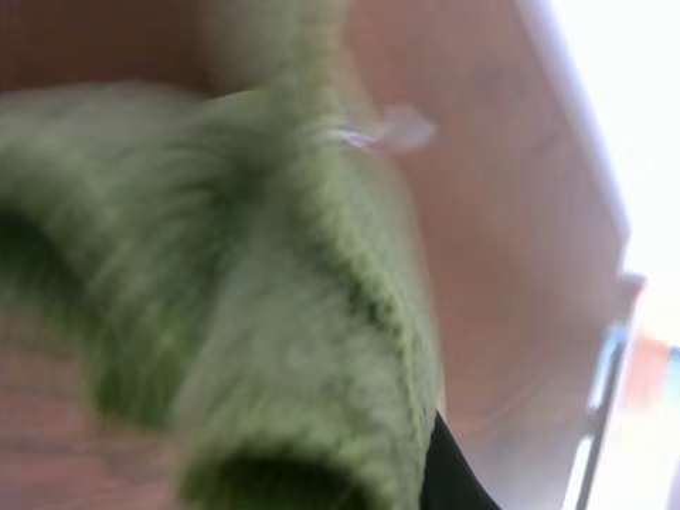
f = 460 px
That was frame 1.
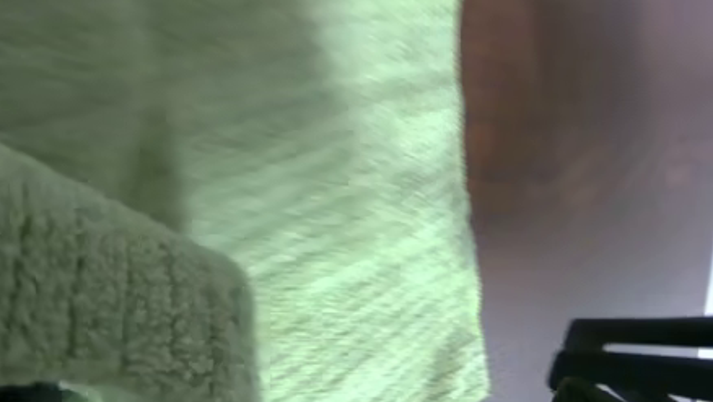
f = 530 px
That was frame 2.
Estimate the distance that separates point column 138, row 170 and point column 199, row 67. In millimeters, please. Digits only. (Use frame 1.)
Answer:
45
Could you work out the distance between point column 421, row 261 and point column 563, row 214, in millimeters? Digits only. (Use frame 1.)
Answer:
279
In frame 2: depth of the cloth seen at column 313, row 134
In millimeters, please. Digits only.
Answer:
180
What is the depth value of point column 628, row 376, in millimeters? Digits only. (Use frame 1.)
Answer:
1065
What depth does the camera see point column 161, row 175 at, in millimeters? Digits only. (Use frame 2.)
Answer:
139
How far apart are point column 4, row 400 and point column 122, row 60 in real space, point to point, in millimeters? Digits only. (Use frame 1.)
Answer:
101
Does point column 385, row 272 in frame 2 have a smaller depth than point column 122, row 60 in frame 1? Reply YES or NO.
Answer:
NO
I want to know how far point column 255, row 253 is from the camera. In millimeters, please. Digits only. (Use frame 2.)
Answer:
167
